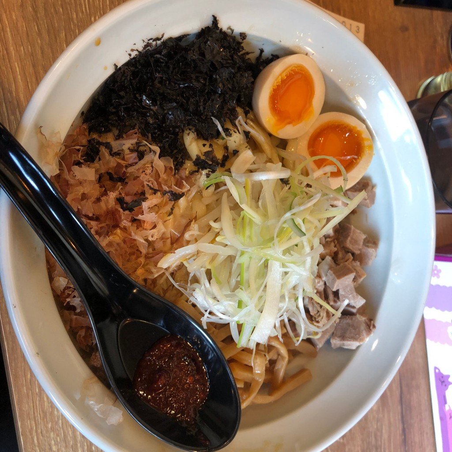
Input: The crumbled nori near 178,89 length (centimetres)? Leave out the unit.
Output: 10.4
Input: Tell me the width of the boiled egg near 337,146 in the real world. Report lengths in centimetres. Leave out the unit.
Output: 4.2
Input: Tell me how wide the red chili oil paste near 172,378 is. Report lengths in centimetres. Leave out the unit.
Output: 3.7
Input: What is the distance between the camera and the boiled egg near 337,146 (centimetres)? Leave out the unit.
Output: 28.5
Input: Tell me how wide the pork cube near 352,332 is. Report lengths in centimetres. Leave out the unit.
Output: 2.0
Input: In the real world, how long is the pork cube near 352,332 (centimetres)? Leave out the unit.
Output: 2.8
